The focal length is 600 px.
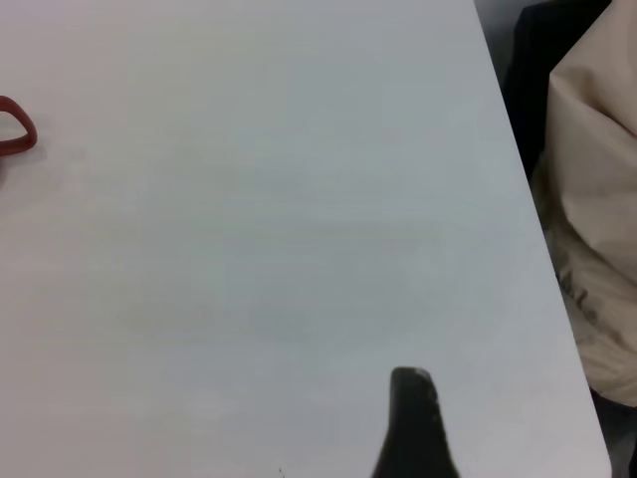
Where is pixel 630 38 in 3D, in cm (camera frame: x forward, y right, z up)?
(63.7, 33.2, 21.5)

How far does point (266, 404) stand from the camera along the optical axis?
46.4 cm

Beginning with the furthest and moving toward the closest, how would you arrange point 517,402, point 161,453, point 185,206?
point 185,206 → point 517,402 → point 161,453

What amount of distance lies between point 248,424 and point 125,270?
0.536 feet

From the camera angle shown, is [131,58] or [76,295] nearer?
[76,295]

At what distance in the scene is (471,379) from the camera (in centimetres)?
49.3

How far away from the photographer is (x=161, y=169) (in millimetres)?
555

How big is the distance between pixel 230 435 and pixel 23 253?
0.227m

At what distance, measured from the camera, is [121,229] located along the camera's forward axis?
0.522m

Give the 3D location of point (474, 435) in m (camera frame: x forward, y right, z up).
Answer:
(0.471, 0.125, -0.148)

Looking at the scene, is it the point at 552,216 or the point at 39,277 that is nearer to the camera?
the point at 39,277

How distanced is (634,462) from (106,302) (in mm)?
687

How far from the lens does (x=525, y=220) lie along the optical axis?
1.893ft

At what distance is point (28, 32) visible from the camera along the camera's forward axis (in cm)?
61.3

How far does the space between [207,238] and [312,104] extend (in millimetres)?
186

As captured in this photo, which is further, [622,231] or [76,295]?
[622,231]

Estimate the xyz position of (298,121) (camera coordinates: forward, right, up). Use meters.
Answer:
(0.600, -0.015, 0.121)

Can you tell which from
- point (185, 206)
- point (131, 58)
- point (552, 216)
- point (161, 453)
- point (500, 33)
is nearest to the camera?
point (161, 453)

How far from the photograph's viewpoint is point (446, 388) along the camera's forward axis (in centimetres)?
48.6

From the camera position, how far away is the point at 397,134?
1.993 feet

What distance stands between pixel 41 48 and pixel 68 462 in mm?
402

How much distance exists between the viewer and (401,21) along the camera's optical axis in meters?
0.688

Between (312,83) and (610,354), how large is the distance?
0.435 meters
